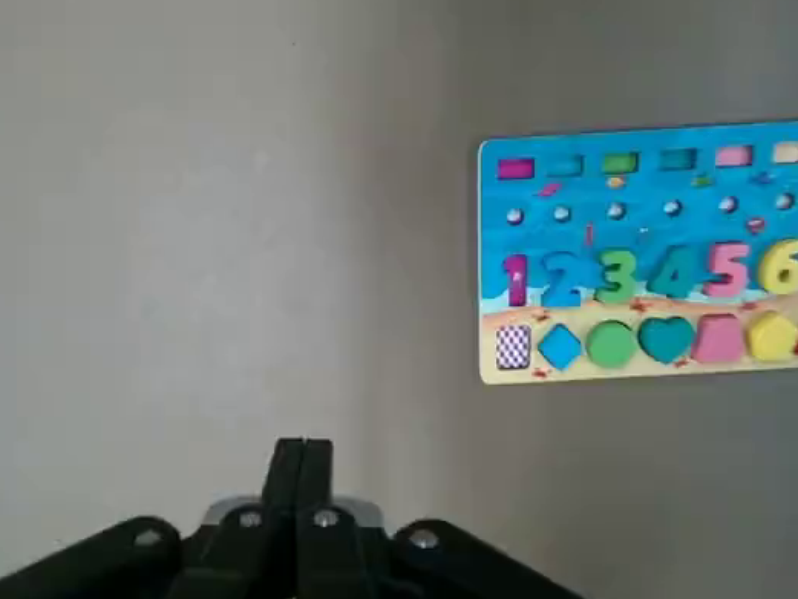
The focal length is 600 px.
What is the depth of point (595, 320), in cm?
42.8
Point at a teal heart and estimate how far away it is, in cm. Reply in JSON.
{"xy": [663, 337], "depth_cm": 42.5}
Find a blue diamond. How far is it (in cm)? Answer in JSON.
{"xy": [561, 346], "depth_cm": 43.0}
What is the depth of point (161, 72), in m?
0.39
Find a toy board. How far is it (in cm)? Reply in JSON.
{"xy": [650, 253], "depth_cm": 41.5}
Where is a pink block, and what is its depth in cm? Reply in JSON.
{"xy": [719, 345], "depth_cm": 42.8}
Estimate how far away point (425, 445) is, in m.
0.46
